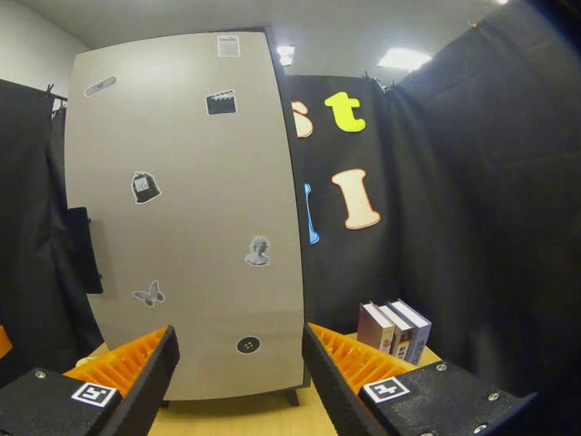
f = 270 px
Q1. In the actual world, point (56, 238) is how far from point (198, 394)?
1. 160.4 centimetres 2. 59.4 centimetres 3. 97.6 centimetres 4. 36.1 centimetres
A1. 3.

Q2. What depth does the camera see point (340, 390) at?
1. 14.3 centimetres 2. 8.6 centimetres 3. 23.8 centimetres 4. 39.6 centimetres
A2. 2.

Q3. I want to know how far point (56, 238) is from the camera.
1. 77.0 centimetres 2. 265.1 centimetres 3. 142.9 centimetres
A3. 1.

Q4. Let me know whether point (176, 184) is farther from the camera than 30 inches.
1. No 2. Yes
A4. 1.

